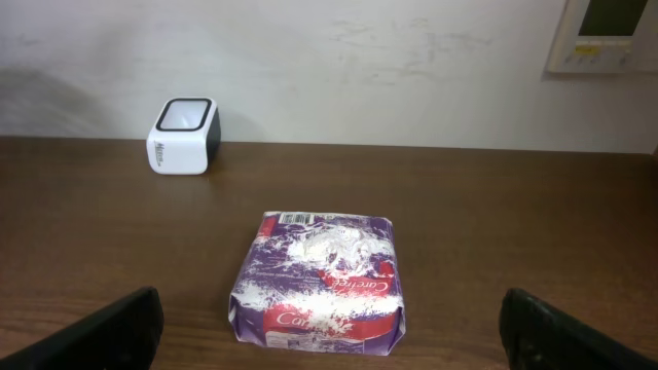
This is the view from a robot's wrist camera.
the purple pack @ (316, 298) distance (gripper tips) ... 15.4 cm
